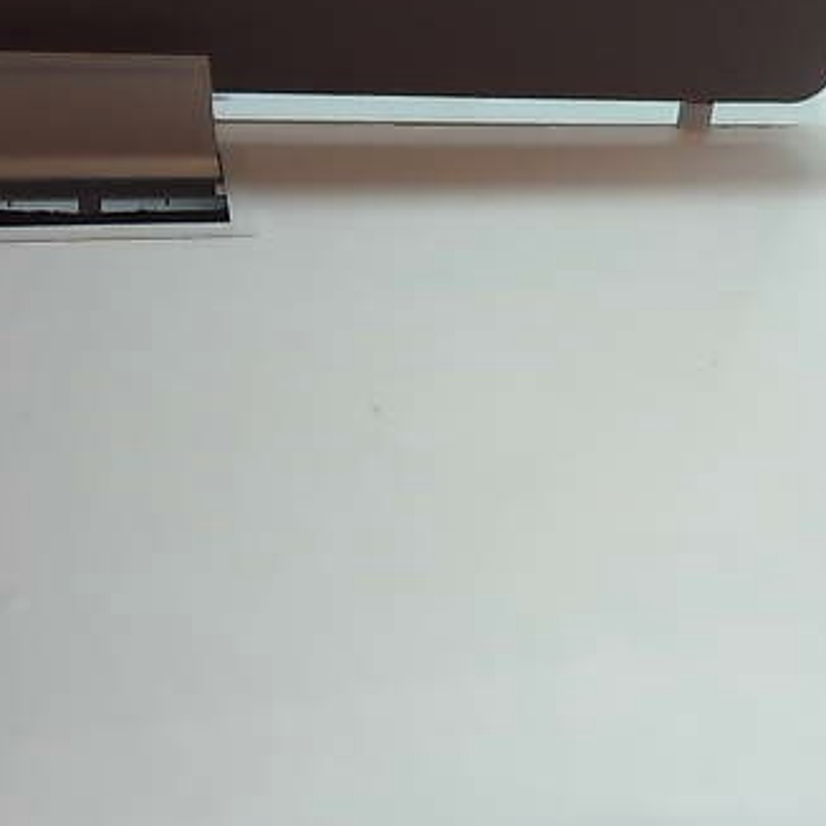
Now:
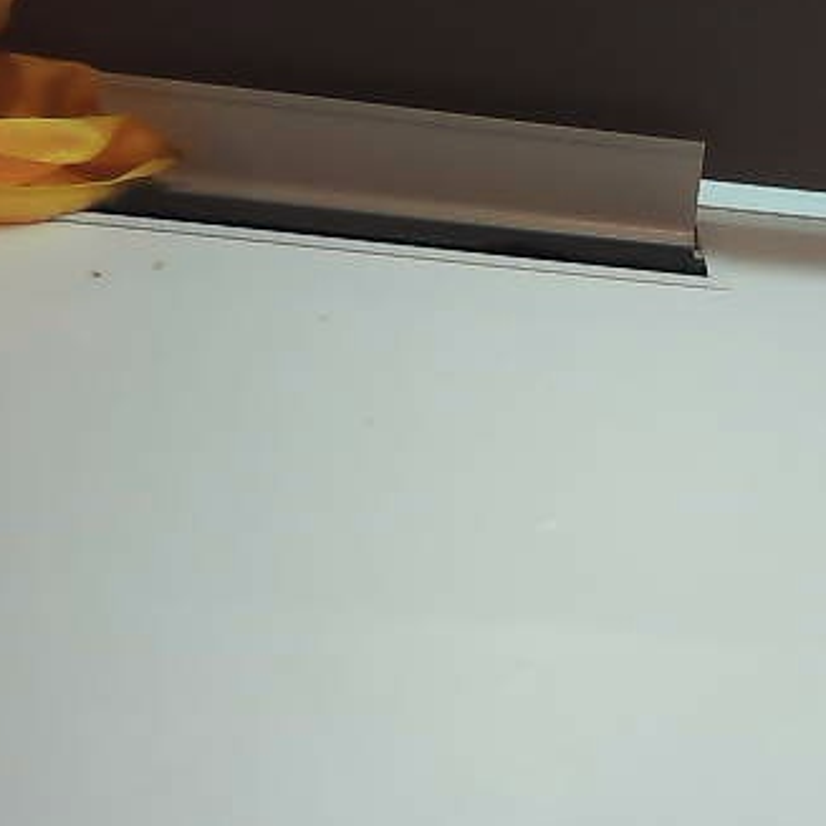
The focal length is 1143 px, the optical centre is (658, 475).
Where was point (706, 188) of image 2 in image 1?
[221, 103]
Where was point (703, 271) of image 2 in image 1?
[223, 213]
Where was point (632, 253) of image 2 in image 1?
[140, 197]
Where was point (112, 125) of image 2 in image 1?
out of view
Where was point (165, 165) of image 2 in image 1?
out of view
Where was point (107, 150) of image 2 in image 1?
out of view
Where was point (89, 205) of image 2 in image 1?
out of view
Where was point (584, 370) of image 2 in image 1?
[67, 377]
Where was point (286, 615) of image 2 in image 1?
out of view
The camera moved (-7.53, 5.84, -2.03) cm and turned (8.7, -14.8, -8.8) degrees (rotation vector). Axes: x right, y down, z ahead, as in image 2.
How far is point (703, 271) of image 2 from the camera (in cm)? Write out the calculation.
Same point in image 1: (223, 213)
Lens distortion: small
With the camera's turn undone = (223, 213) rotated by (-8.7, 14.8, 8.8) degrees = (571, 364)
Shift in x = 571 - 703 = -132 px
Pixels from centre = 571 - 658 = -87 px
Depth = (focal length × move right - pixels from centre × move ahead) / shift = (1143 × (-7.53) - (-87) × (-2.03)) / (-132) = (-8606.79 - 176.61) / (-132) = -8783.4 / (-132) = 66.5 cm
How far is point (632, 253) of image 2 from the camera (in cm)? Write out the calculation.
Same point in image 1: (140, 197)
Lens distortion: small
With the camera's turn undone = (140, 197) rotated by (-8.7, 14.8, 8.8) degrees = (504, 342)
Shift in x = 504 - 632 = -128 px
Pixels from centre = 504 - 658 = -154 px
Depth = (focal length × move right - pixels from centre × move ahead) / shift = (1143 × (-7.53) - (-154) × (-2.03)) / (-128) = (-8606.79 - 312.62) / (-128) = -8919.41 / (-128) = 69.7 cm
